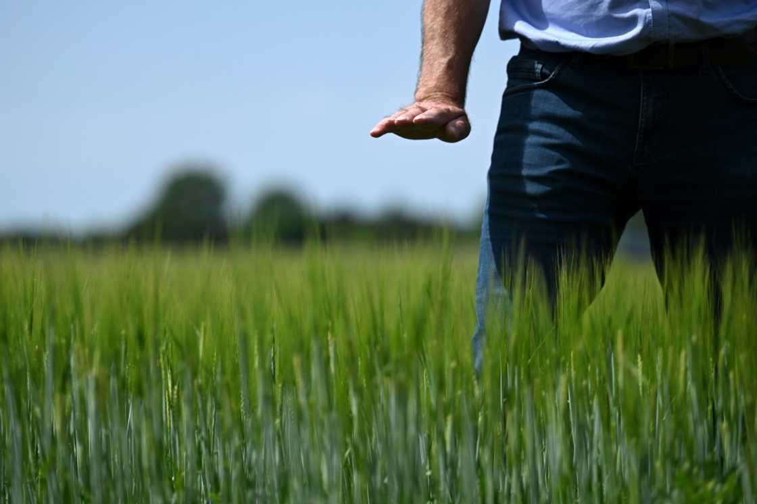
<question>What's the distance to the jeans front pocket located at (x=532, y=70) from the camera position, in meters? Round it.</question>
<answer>~2.02 m</answer>
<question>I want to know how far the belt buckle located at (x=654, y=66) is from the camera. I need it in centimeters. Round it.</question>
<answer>~198 cm</answer>
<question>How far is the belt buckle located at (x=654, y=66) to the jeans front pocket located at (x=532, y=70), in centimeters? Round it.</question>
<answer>~17 cm</answer>
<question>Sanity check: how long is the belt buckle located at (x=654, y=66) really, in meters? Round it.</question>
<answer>~0.06 m</answer>
